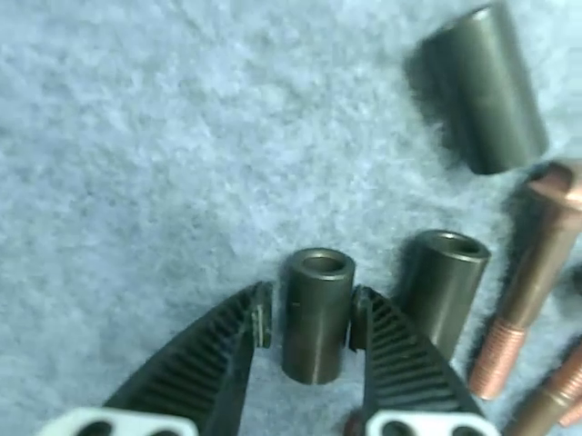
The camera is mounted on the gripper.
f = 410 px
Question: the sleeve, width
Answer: roughly 1.8 cm

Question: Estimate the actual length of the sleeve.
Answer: I'd say 3.8 cm.

